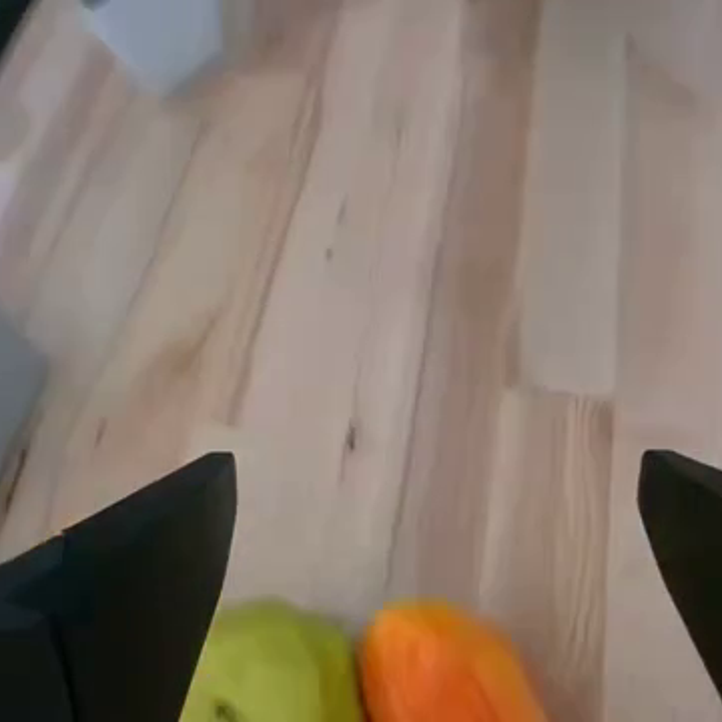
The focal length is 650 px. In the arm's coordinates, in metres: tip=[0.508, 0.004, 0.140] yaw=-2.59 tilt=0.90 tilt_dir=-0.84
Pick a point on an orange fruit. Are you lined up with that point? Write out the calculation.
Orange fruit: pixel (442, 662)
Where the gripper would land if lowered vertically: (506, 621)
Gap right in the picture ≈ -0.017 m
Gap up in the picture ≈ -0.018 m
Picture right, in the arm's axes = (cos(yaw), sin(yaw)) = (cos(-2.59), sin(-2.59)) = (-0.852, -0.524)
Picture up, in the arm's axes = (-sin(yaw), cos(yaw)) = (0.524, -0.852)
Move = gap right * picture right + gap up * picture up = -0.017 * (-0.852, -0.524) + (-0.018) * (0.524, -0.852) = (0.005, 0.024) m
Target = tip + move = (0.508, 0.004) + (0.005, 0.024) = (0.513, 0.028) m
Length of the move = sqrt(0.005^2 + 0.024^2) = 0.025 m
Lined up (within 0.02 m)? 0.025 >= 0.02, so no
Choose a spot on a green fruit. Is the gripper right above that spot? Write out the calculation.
Green fruit: pixel (267, 662)
Where the gripper would land if lowered vertically: (506, 621)
Gap right in the picture ≈ -0.065 m
Gap up in the picture ≈ -0.018 m
Picture right, in the arm's axes = (cos(yaw), sin(yaw)) = (cos(-2.59), sin(-2.59)) = (-0.852, -0.524)
Picture up, in the arm's axes = (-sin(yaw), cos(yaw)) = (0.524, -0.852)
Move = gap right * picture right + gap up * picture up = -0.065 * (-0.852, -0.524) + (-0.018) * (0.524, -0.852) = (0.046, 0.049) m
Target = tip + move = (0.508, 0.004) + (0.046, 0.049) = (0.554, 0.053) m
Length of the move = sqrt(0.046^2 + 0.049^2) = 0.067 m
Lined up (within 0.02 m)? 0.067 >= 0.02, so no
